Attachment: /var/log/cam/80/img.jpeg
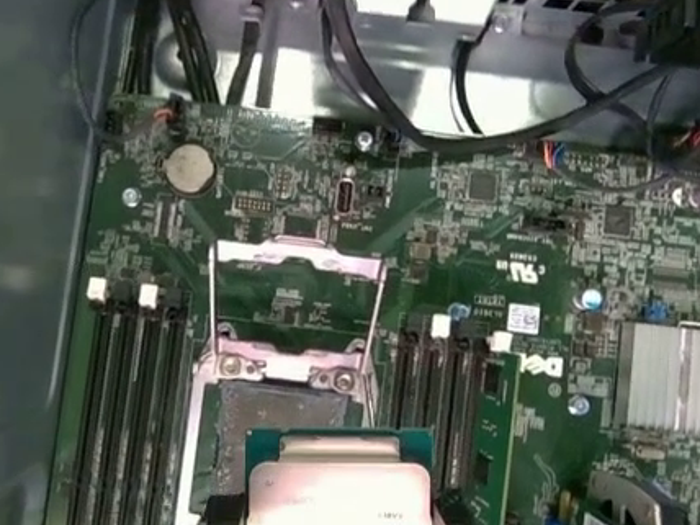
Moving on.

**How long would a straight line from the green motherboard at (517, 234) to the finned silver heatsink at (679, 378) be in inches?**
3.3

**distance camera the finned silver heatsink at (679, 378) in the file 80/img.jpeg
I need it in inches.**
10.5

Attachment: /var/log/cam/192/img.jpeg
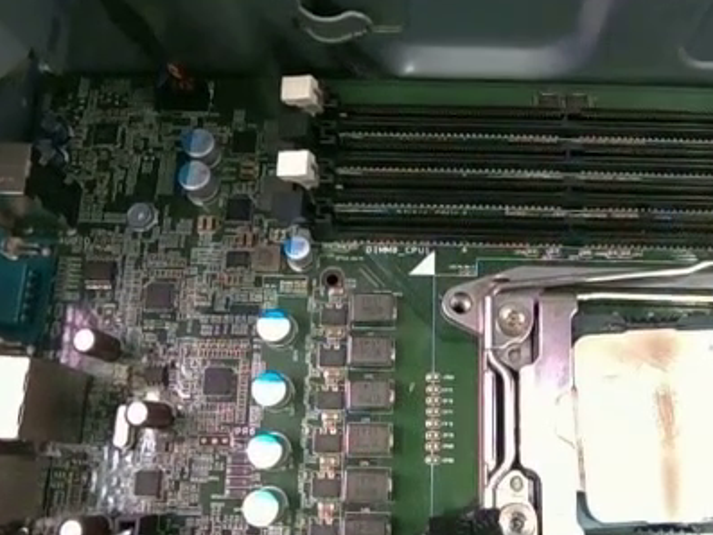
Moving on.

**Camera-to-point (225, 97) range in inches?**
7.7

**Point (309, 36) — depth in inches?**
7.1

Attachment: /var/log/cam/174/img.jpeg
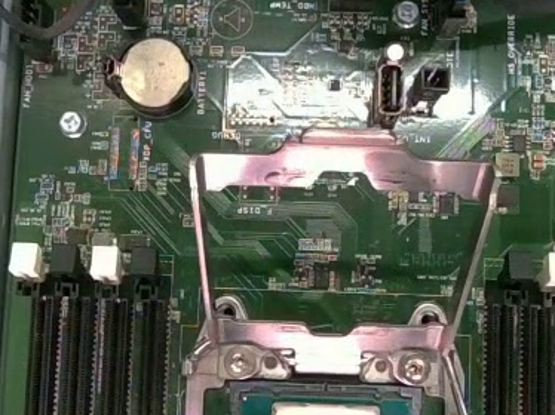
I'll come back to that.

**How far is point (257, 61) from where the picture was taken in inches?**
6.8

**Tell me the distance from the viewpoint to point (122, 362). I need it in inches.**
6.3

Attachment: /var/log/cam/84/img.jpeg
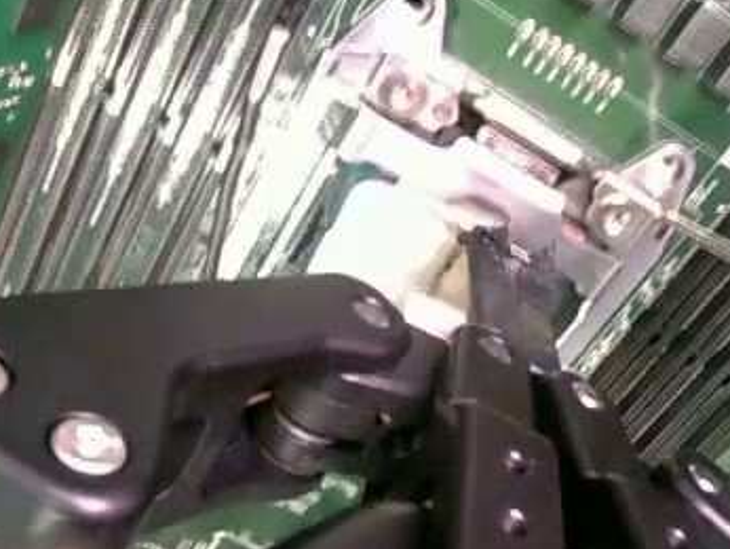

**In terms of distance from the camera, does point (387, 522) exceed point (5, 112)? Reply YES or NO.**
NO

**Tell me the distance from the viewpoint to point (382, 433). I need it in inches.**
4.4

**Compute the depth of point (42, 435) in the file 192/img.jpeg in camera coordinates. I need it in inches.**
6.2

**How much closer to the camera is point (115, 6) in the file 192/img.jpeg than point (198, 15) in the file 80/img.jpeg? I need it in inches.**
5.3

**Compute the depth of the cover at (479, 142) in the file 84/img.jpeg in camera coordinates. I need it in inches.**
6.0

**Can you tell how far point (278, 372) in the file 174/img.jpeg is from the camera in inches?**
6.1

